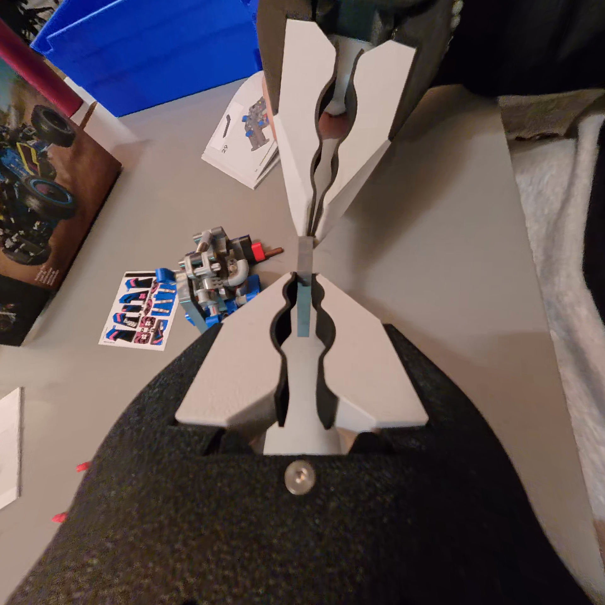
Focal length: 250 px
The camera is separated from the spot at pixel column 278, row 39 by 12 centimetres.
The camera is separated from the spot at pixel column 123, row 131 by 39 centimetres.
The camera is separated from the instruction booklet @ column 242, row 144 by 28 centimetres.
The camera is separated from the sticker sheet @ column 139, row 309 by 25 centimetres.
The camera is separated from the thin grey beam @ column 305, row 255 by 13 centimetres.
